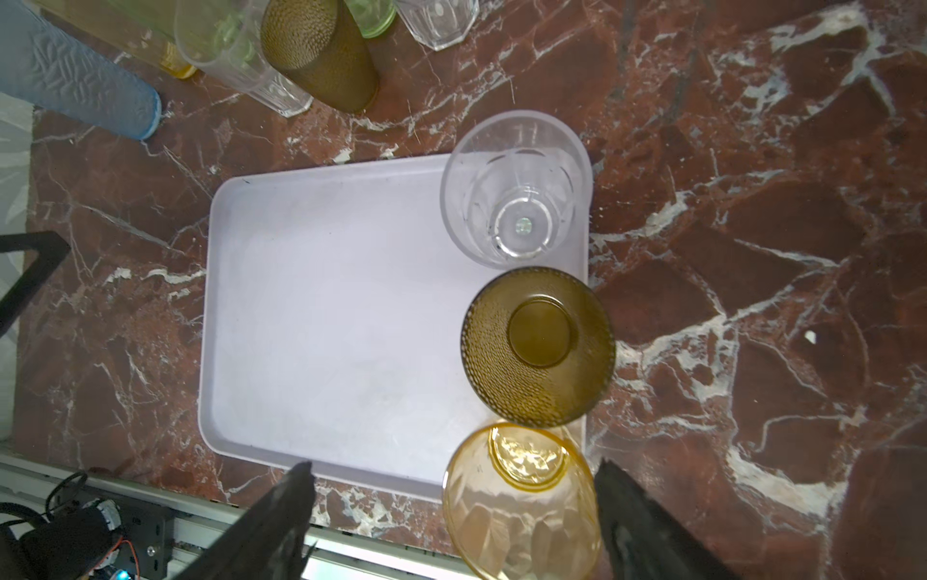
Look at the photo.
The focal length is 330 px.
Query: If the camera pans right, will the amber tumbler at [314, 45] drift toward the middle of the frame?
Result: No
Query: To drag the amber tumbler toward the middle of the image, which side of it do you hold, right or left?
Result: Right
